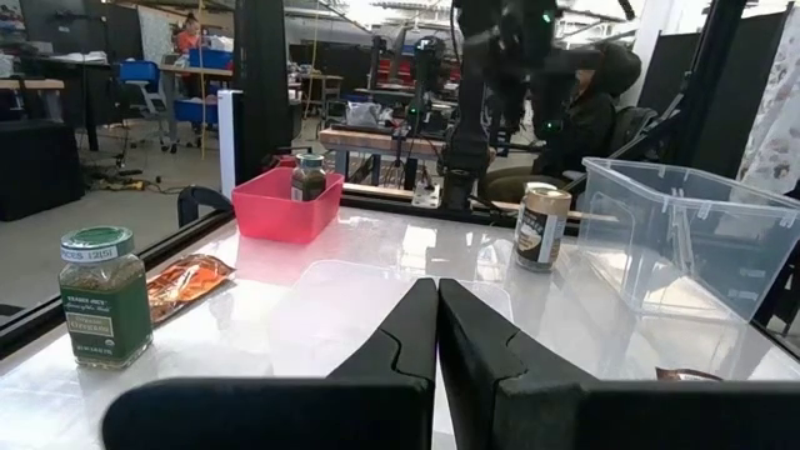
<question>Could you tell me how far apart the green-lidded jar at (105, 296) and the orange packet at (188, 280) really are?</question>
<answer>Around 14 cm.</answer>
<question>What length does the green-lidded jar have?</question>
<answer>11 cm, roughly.</answer>
